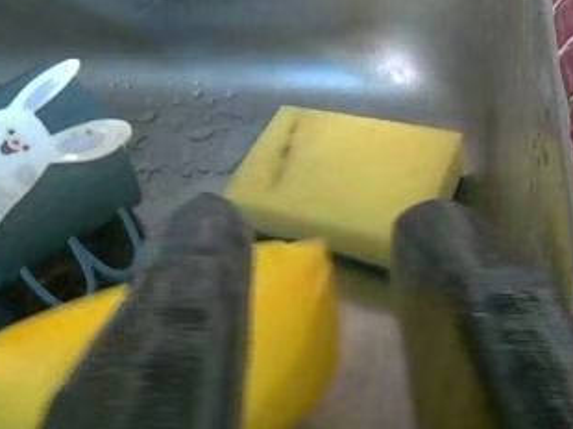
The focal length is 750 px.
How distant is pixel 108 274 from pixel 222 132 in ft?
0.34

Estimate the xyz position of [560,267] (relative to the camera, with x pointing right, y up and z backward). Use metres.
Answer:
(0.056, -0.011, -0.154)

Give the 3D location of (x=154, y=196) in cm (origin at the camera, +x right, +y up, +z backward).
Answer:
(-6.7, 0.9, -37.1)

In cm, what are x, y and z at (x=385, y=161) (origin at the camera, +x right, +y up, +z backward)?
(4.5, 2.4, -33.8)

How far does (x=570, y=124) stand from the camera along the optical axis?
0.538 feet

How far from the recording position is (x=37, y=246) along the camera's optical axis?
1.075 feet

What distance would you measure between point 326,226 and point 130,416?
26.3cm

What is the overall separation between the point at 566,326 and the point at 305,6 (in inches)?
12.99

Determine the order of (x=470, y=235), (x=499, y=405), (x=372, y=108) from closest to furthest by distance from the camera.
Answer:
(x=499, y=405)
(x=470, y=235)
(x=372, y=108)

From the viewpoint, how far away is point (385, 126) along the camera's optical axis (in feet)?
1.15

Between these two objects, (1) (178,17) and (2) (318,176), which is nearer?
(2) (318,176)

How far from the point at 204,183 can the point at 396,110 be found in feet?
0.34

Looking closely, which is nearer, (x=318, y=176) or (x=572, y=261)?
(x=572, y=261)

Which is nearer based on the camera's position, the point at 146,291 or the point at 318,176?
the point at 146,291

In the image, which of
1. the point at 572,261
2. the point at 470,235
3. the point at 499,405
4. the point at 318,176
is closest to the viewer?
the point at 499,405

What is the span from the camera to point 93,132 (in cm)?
32.6

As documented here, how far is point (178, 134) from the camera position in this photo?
1.310 ft

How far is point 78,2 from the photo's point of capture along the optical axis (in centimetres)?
40.4

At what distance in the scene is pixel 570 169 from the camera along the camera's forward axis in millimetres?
156

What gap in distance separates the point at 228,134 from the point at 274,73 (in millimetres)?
43

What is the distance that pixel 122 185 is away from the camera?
0.34 metres

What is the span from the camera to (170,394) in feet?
0.21

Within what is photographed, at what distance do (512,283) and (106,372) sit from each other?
42 millimetres
